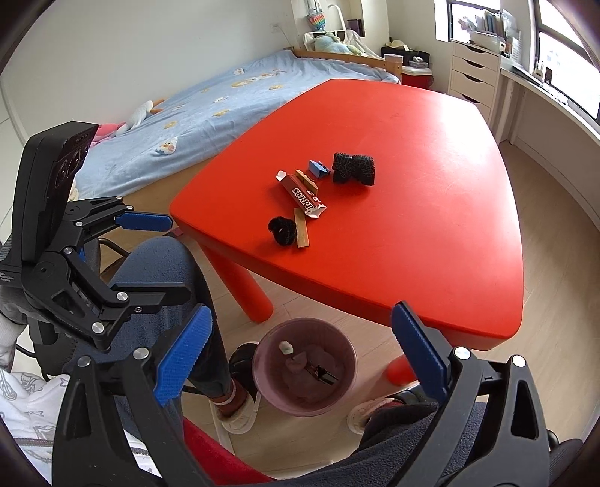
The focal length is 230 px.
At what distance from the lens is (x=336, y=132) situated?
1.276ft

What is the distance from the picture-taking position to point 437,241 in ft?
0.72

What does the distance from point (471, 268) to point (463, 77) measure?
145.0 centimetres

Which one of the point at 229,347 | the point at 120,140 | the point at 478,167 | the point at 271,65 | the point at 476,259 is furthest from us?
the point at 271,65

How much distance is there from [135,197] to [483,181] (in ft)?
2.99

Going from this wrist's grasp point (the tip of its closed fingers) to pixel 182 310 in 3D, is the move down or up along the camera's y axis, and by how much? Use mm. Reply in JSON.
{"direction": "down", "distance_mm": 52}

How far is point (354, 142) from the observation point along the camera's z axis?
0.36 m

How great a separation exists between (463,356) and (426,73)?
7.513 feet

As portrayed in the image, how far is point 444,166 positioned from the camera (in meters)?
0.29

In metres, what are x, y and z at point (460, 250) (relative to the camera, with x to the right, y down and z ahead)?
(0.176, 0.008, 0.208)

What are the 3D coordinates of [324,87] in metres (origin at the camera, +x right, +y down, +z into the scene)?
(0.078, -0.481, 0.596)

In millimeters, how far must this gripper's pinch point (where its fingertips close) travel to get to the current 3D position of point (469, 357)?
93

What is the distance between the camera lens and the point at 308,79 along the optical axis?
2.986ft

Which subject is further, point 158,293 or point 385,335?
point 385,335

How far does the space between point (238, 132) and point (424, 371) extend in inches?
30.40

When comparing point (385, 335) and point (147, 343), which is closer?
point (147, 343)

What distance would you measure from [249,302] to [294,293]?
0.581 ft

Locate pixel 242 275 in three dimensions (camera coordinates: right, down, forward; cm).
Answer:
(-13.2, 7.6, 51.8)

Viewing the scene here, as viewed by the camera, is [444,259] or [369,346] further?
[369,346]

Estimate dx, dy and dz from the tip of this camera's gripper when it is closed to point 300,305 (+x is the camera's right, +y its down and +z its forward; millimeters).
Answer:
(3, 158, 570)

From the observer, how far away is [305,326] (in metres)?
0.48

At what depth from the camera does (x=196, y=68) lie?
3.975ft

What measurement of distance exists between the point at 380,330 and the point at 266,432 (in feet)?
1.45

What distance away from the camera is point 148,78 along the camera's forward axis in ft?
3.52

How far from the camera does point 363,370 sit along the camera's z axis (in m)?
0.55

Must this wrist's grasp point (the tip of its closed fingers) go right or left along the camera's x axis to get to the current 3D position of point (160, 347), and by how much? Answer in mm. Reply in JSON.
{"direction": "left", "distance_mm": 57}

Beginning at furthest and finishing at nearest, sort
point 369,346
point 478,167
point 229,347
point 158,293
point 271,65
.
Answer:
point 271,65, point 229,347, point 369,346, point 478,167, point 158,293
